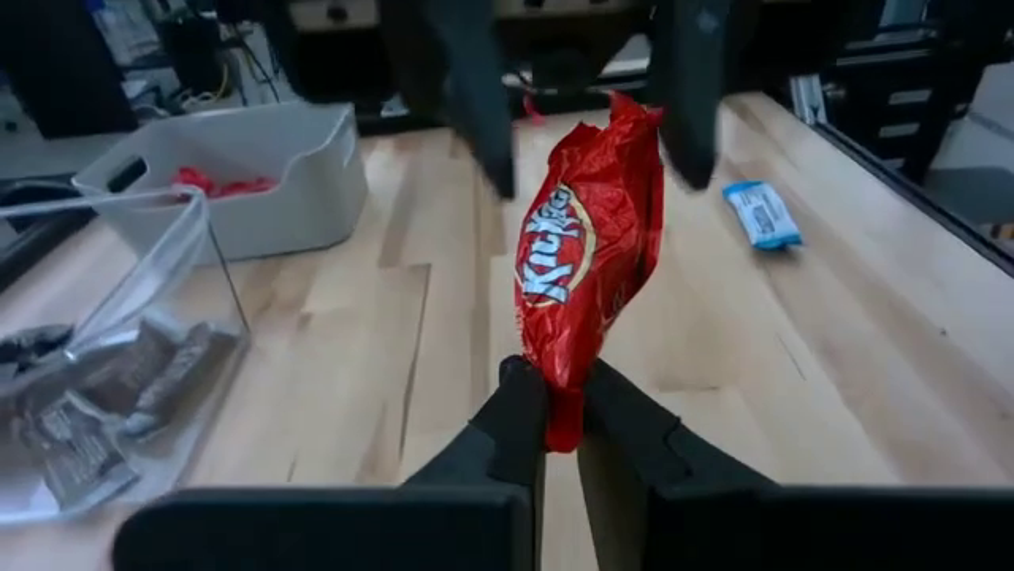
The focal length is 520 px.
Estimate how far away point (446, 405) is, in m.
0.275
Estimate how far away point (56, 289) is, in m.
0.411
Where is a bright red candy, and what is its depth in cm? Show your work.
Location: (590, 240)
Edge pixels: (519, 245), (636, 293)
Apparent size = √((636 − 519)² + (293 − 245)²) = 126 px
True size ≈ 2.6 cm
Distance = focal length × true size ÷ apparent size = 520 × 2.6 ÷ 126 = 10.7 cm
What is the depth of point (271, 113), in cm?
47.0
